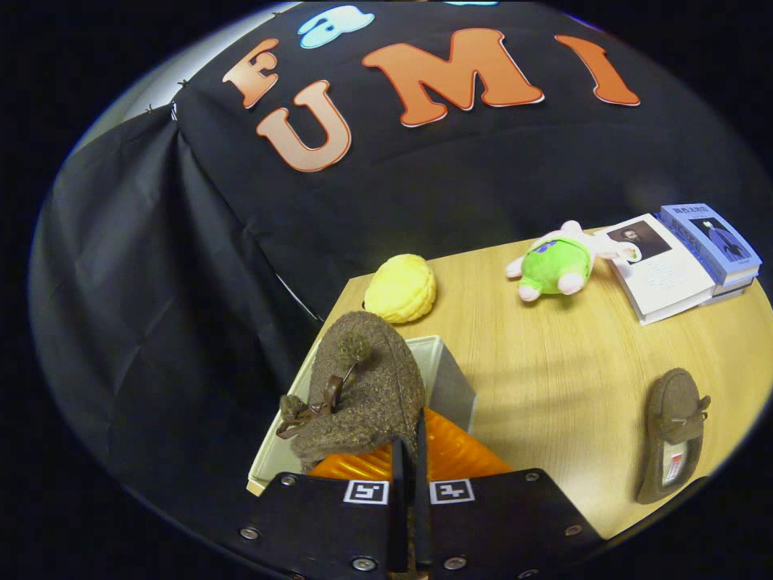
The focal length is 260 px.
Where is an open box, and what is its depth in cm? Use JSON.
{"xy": [444, 366], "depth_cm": 25.8}
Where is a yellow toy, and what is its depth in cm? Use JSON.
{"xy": [401, 287], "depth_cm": 51.8}
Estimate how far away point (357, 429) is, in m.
0.102
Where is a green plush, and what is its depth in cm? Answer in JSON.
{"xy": [556, 264], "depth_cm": 36.8}
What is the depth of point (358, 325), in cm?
17.0
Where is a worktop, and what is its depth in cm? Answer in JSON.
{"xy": [597, 362], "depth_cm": 31.3}
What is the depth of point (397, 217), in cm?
69.1
